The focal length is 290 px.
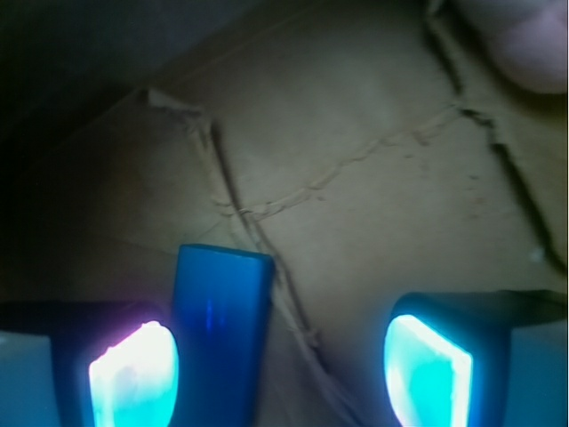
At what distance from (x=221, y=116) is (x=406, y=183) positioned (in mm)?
78

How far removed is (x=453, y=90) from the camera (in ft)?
0.36

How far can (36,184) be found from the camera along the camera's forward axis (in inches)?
4.94

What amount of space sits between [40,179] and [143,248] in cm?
6.0

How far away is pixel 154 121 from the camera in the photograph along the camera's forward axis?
0.399 feet

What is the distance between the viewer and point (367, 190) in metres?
0.11

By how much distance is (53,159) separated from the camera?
12.5 cm

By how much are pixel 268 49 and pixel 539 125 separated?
11.3cm

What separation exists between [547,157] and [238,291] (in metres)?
0.13

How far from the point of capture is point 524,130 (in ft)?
0.35

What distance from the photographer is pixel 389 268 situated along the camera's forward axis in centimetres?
11.2

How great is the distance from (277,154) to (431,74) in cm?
6.8

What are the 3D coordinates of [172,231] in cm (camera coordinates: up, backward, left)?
(-0.6, -11.9, 4.0)

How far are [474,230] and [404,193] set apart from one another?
0.03m

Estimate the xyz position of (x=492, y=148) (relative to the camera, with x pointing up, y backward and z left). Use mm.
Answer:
(27, -109, -88)

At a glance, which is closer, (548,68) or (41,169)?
(548,68)

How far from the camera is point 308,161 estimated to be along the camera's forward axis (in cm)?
11.6

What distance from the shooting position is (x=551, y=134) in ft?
0.35

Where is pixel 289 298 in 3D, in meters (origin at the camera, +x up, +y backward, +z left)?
(-0.032, -0.114, -0.007)
